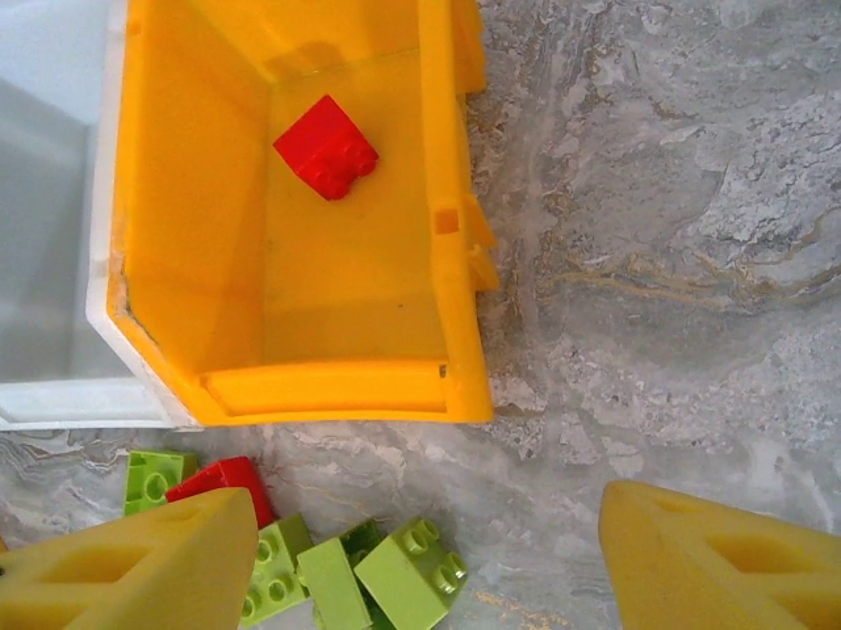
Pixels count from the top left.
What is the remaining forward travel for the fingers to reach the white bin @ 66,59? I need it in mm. About 196 millimeters along the axis.
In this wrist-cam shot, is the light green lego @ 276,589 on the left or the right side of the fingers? Hmm, left.
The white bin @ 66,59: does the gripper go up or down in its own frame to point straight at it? The gripper should go up.
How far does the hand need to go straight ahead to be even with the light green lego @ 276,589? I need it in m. Still 0.067 meters.
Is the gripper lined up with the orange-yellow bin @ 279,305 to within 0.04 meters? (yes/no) No.
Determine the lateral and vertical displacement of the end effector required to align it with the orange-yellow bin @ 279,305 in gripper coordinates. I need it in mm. Move 66 millimeters left and 24 millimeters down.
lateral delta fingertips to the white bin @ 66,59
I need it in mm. Approximately 166 millimeters left.
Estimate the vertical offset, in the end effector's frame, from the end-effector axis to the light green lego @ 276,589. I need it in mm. Move 112 millimeters down.
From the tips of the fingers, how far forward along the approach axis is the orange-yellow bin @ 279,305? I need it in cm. Around 14.6 centimeters forward.
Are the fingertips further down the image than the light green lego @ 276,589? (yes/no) No.
